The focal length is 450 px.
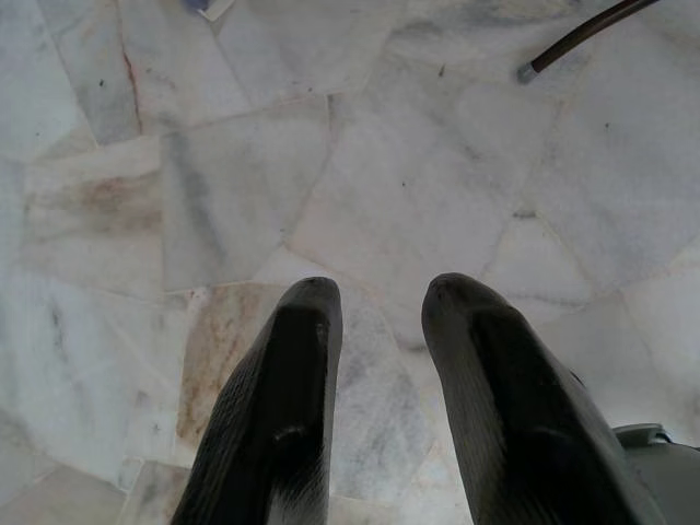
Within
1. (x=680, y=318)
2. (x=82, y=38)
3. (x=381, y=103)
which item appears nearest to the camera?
(x=680, y=318)

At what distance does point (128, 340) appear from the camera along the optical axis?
2.772ft

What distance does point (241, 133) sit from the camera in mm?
837

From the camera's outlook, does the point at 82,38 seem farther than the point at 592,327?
Yes

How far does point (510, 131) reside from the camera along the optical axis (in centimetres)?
71.3

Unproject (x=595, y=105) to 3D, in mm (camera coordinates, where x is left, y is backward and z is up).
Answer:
(-379, -688, 245)

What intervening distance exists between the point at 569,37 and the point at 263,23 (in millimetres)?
550

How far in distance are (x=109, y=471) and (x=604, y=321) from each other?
89.4 centimetres

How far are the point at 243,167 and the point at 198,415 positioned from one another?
1.493ft

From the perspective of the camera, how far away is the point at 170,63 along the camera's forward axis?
891mm

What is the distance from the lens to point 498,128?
71.9 centimetres

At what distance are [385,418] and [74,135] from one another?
84.7 centimetres

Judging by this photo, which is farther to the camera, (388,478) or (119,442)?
(119,442)

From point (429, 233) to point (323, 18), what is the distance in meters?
0.46

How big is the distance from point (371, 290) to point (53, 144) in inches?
29.87

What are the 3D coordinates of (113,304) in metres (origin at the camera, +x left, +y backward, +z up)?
(0.463, -0.861, -0.081)

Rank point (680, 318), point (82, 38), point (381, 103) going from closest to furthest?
point (680, 318), point (381, 103), point (82, 38)

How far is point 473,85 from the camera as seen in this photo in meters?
0.74

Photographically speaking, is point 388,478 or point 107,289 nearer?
point 388,478

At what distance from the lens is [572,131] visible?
69.1 cm

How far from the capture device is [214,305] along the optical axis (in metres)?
0.81

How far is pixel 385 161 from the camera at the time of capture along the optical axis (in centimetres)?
76.0

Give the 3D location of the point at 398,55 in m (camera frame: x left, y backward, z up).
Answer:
(-0.082, -0.786, 0.368)
